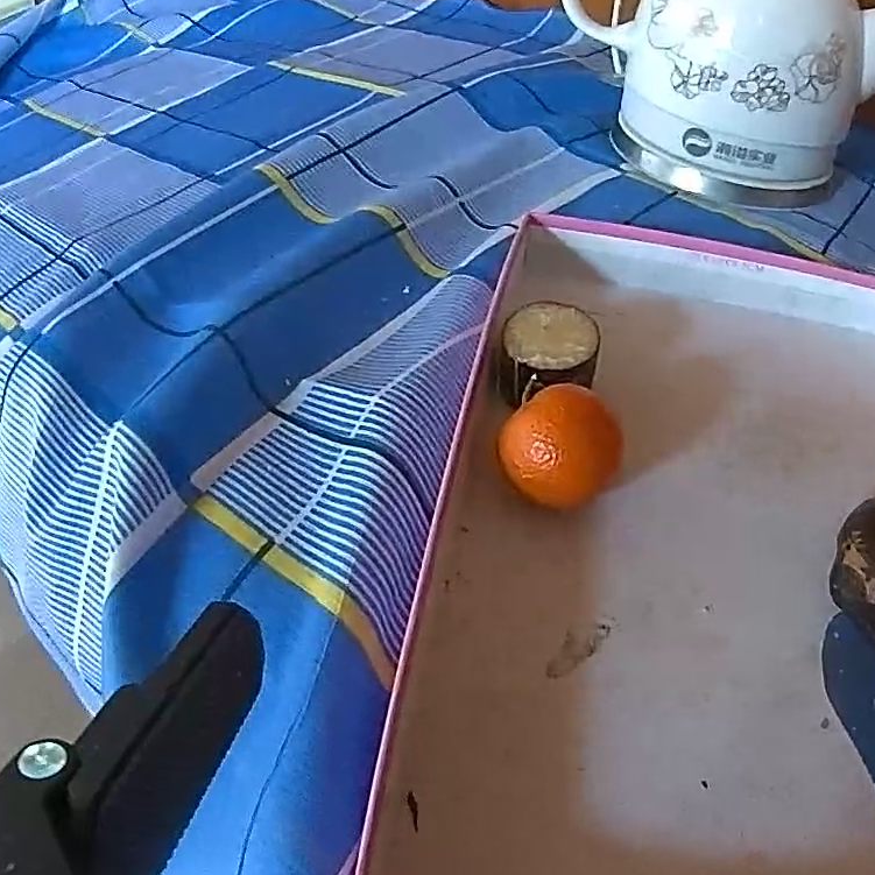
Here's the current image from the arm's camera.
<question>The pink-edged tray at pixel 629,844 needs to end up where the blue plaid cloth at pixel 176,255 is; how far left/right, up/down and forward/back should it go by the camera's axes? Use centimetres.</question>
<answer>19 centimetres left; 18 centimetres up; 14 centimetres forward</answer>
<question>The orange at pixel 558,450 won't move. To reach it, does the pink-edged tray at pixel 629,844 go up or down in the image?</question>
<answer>up</answer>
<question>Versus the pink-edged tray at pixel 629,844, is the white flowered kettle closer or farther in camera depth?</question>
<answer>farther</answer>
